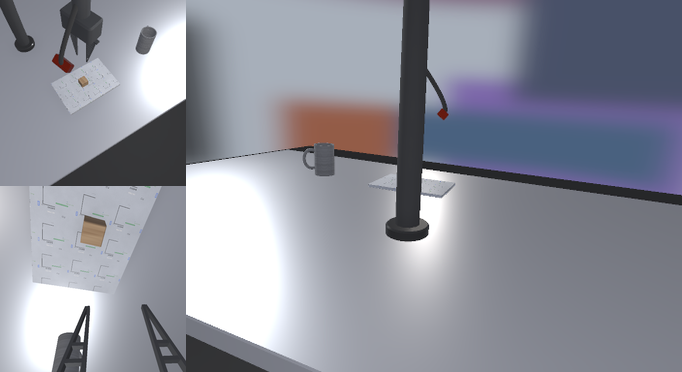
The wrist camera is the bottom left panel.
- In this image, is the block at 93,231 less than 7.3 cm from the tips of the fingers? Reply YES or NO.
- NO.
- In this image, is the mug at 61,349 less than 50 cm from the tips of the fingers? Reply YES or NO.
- YES.
